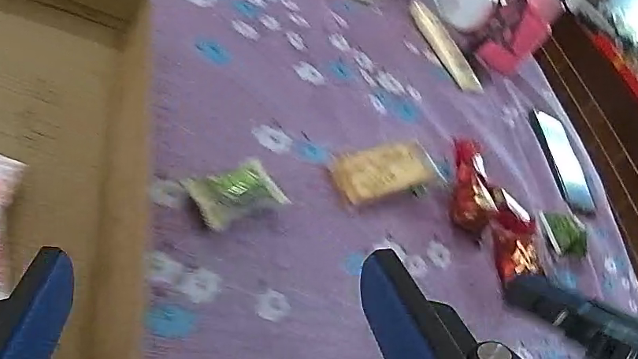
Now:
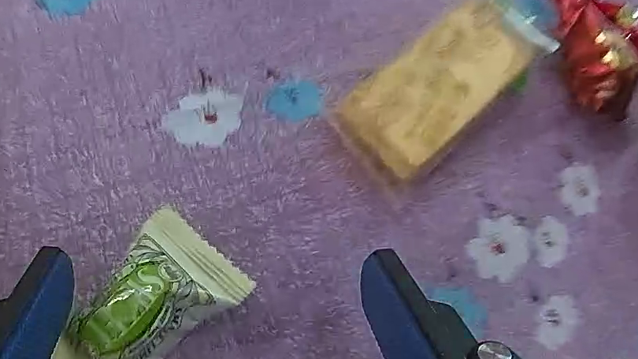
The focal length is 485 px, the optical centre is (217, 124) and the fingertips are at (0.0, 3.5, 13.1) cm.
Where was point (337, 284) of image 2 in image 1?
[315, 227]
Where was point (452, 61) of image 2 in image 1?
[391, 163]
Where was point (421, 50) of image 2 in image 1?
[378, 152]
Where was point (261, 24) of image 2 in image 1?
[306, 114]
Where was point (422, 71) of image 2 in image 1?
[376, 161]
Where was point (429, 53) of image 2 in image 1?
[381, 155]
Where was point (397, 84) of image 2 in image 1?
[363, 161]
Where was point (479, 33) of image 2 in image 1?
[409, 157]
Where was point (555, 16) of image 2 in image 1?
[455, 174]
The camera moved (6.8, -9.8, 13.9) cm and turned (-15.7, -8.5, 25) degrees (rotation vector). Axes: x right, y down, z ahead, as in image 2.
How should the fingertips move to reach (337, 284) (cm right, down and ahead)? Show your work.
Same point in image 1: (315, 227)
Lens distortion: small
With the camera's turn undone = (315, 227) rotated by (15.7, 8.5, -25) degrees = (397, 29)
Shift in y = 29 - 284 = -255 px
Pixels from centre = 29 - 124 = -95 px
Depth = (focal length * move down - pixels from centre * move ahead) / shift = (485 * (-9.8) - (-95) * 13.9) / (-255) = (-4753 - (-1320.5)) / (-255) = -3432.5 / (-255) = 13.5 cm
Right of the camera ~ 3.6 cm
Down from the camera ~ 4.7 cm
Offset = (right, down, depth) - fingertips = (3.6, 4.7, 13.5) - (0.0, 3.5, 13.1) = (3.6, 1.2, 0.4) cm
Would the fingertips close on that exact spot? maybe
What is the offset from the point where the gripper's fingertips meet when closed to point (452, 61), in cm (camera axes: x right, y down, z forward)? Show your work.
Same point in image 1: (391, 163)
Lens distortion: large, but it mostly cancels out here
With the camera's turn undone = (391, 163) rotated by (15.7, 8.5, -25) degrees = (454, -73)
Shift in y = -73 - 61 = -134 px
Pixels from centre = -73 - 124 = -197 px
Depth = (focal length * move down - pixels from centre * move ahead) / shift = (485 * (-9.8) - (-197) * 13.9) / (-134) = (-4753 - (-2738.3)) / (-134) = -2014.7 / (-134) = 15.0 cm
Right of the camera ~ 8.0 cm
Down from the camera ~ -2.1 cm
Offset = (right, down, depth) - fingertips = (8.0, -2.1, 15.0) - (0.0, 3.5, 13.1) = (8.0, -5.6, 1.9) cm
Would the fingertips close on that exact spot? no
